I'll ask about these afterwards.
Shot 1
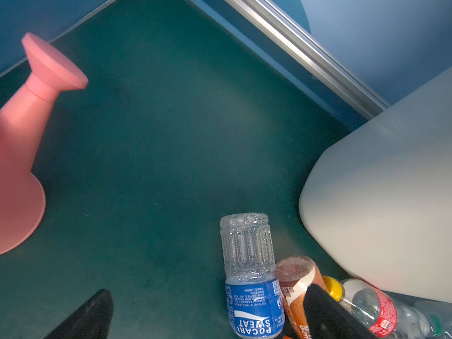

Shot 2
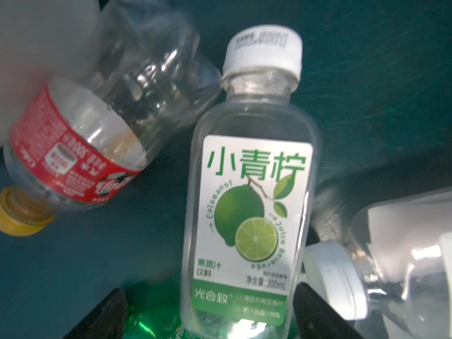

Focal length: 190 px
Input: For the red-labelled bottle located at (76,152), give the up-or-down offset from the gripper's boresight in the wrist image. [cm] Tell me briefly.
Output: Should be 6 centimetres up.
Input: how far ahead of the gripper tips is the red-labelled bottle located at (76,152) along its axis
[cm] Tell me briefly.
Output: Approximately 2 centimetres.
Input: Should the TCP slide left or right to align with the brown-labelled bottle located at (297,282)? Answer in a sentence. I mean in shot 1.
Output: I'm going with right.
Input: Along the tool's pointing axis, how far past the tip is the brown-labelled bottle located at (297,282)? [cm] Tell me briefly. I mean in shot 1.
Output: Looks like 9 centimetres.
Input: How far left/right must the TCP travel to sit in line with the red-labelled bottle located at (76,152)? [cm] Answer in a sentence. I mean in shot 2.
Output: It comes to 6 centimetres left.
